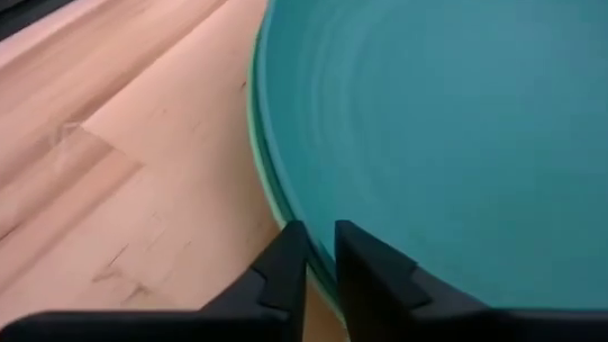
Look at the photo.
> What distance is the spot at pixel (60,269) from the camera at? (Unit: inches) No need to be exact.
about 4 inches
> Tell me the distance from the viewpoint to the spot at pixel (364,102). (Unit: inches) No need to be exact.
about 6 inches
> Can you measure the spot at pixel (171,286) to the spot at pixel (336,161)? (Unit: inches) No need to be exact.
about 3 inches
> Can you tell how far the spot at pixel (487,17) is from the camera? (Unit: inches) No need to be exact.
about 8 inches
> From this vantage point, how far off is the spot at pixel (336,161)? (Unit: inches) No need to be exact.
about 6 inches
> Is the spot at pixel (46,89) farther from the camera than the spot at pixel (171,286), or is it the other way around?
the spot at pixel (46,89)
> The spot at pixel (364,102) to the spot at pixel (537,51), how far? (Unit: inches) No need to be exact.
about 4 inches
